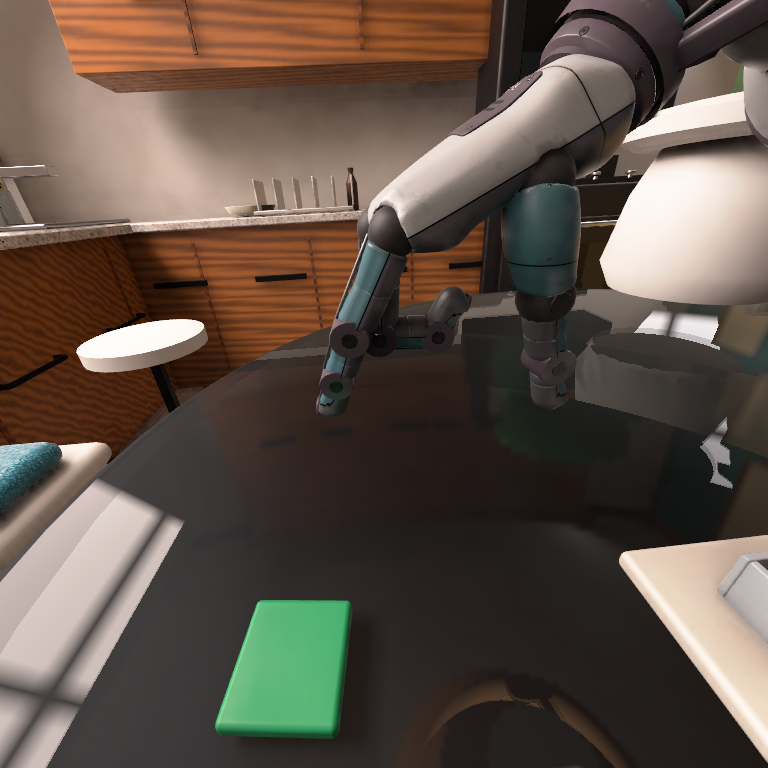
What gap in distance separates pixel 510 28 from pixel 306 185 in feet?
4.330

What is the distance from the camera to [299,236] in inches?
70.08

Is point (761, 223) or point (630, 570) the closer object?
point (630, 570)

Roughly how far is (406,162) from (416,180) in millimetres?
2467

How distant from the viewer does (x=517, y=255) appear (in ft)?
0.532

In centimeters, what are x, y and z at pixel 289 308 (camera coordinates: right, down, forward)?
(-54.8, -43.8, 195.3)

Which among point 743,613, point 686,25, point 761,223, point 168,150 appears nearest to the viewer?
point 686,25

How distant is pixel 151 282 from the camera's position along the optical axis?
1823mm

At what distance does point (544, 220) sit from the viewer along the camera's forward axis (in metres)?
0.148

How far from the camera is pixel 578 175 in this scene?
6.36 inches

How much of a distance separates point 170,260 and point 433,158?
2.072 metres

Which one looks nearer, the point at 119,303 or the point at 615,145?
the point at 615,145

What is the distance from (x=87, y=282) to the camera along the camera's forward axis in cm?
148.7

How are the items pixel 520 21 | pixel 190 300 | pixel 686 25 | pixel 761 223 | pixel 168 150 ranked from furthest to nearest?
pixel 168 150 > pixel 190 300 > pixel 520 21 > pixel 761 223 > pixel 686 25

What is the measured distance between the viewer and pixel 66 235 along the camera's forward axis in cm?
128.1

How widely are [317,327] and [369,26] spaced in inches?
55.68

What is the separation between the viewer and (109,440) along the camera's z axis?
1.535 meters

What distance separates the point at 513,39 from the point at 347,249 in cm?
114.5

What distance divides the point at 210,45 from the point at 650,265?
205.5 cm

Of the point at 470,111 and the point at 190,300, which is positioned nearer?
the point at 190,300

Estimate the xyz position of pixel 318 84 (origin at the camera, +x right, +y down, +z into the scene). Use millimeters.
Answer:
(-354, -1620, 1821)

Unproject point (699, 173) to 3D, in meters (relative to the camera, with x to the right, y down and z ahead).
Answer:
(0.412, -0.275, 0.440)

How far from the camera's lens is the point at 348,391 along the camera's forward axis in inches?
7.78
